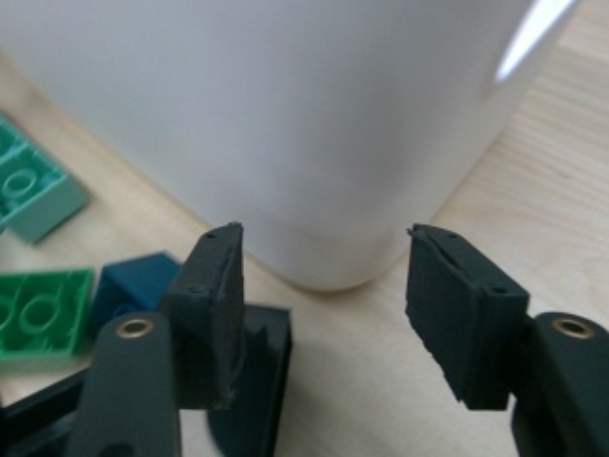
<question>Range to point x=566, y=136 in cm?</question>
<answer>21.7 cm.</answer>
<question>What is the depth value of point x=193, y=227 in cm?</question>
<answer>18.4 cm.</answer>
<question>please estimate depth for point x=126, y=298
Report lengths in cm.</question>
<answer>13.7 cm.</answer>
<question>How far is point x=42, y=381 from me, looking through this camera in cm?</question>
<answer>14.8 cm.</answer>
